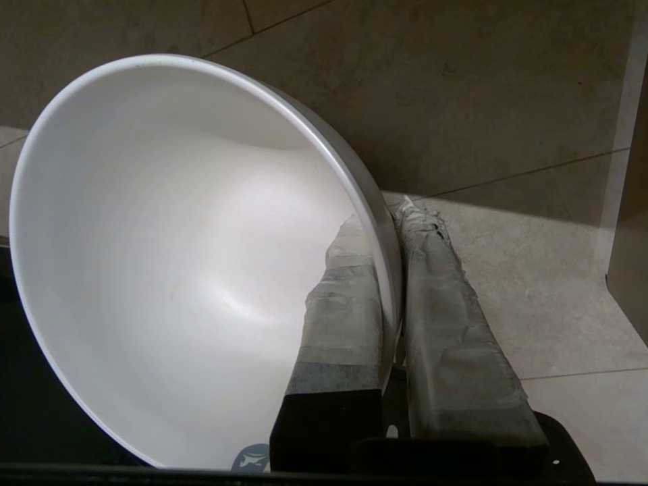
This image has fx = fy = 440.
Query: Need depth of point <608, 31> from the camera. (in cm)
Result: Close to 54.6 centimeters.
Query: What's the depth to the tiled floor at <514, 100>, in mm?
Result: I'd estimate 607 millimeters.
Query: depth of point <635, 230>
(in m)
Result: 0.481 meters from the camera.
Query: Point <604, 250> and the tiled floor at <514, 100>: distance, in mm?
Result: About 253 millimeters apart.
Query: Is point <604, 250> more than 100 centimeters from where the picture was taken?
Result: no
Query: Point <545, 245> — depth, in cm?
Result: Maybe 63.4 centimeters.
